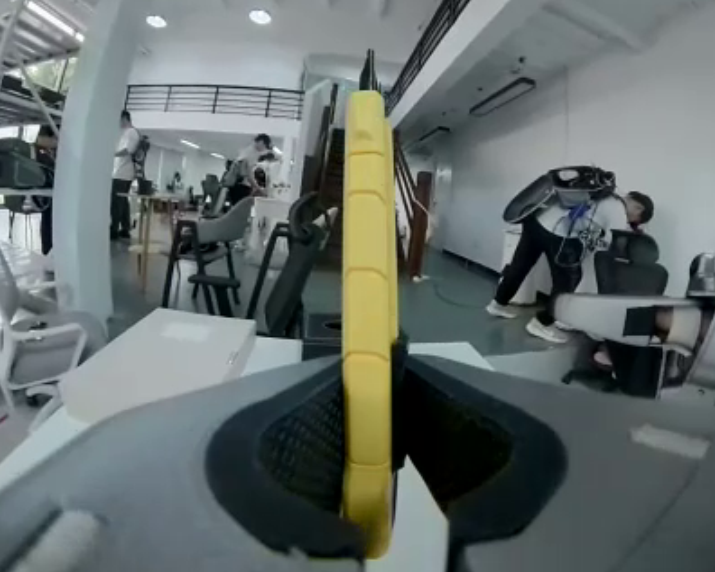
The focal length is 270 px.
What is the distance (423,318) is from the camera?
216.2 centimetres

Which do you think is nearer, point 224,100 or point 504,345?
point 504,345

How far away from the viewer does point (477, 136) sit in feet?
12.36

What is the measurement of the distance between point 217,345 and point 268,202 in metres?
2.87

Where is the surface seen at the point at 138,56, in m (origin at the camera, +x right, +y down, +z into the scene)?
(-5.234, -4.873, 3.875)

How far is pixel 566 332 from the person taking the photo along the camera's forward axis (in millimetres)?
1831

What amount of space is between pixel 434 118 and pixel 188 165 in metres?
5.37

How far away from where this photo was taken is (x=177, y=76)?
423.5 cm

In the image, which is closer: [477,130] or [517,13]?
[517,13]

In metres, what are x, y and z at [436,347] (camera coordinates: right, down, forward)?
(0.199, 0.162, 0.697)

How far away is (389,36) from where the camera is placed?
16.419 ft

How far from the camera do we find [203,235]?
133.9cm

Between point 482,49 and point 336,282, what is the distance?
2.66 metres

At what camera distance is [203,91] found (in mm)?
4421

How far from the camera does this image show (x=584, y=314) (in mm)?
166

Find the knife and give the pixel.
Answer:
(363, 329)

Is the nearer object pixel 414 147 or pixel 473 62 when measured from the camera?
pixel 473 62

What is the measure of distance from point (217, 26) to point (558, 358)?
8196 millimetres
